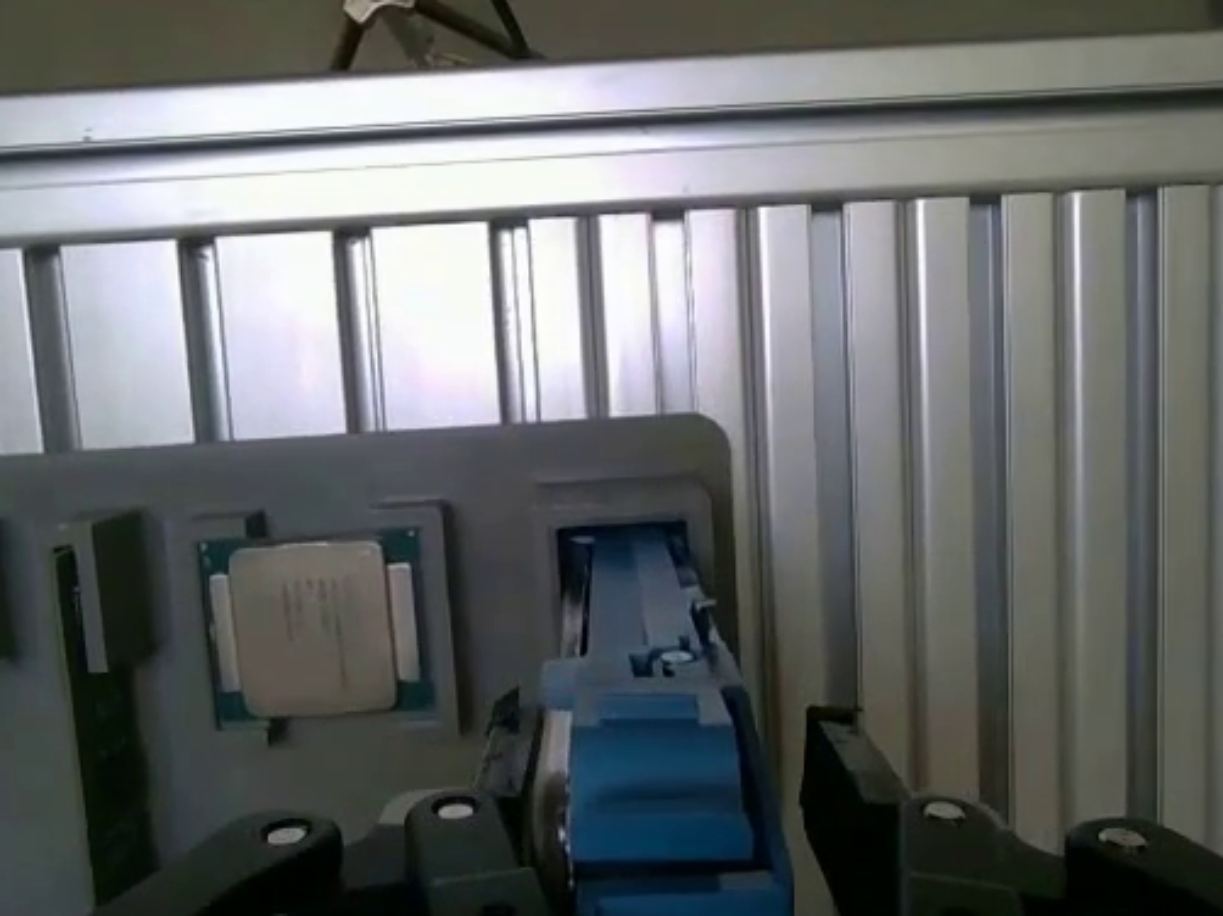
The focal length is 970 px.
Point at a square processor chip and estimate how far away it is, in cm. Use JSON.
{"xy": [317, 627], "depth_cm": 22.8}
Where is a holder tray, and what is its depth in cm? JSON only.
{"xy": [305, 486], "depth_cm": 23.8}
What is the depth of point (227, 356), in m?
0.24
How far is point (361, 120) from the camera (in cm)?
24.1
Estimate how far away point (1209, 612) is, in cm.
25.1
